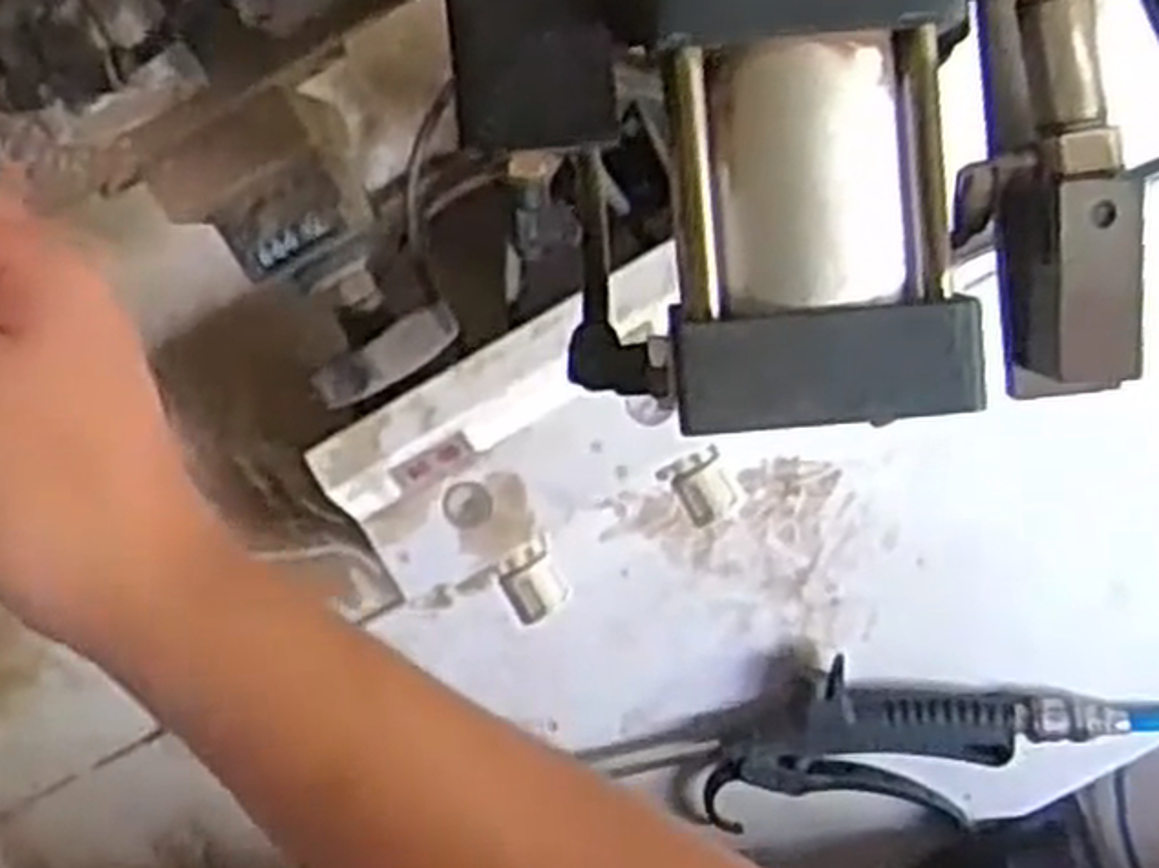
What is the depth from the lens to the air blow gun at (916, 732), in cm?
73.0
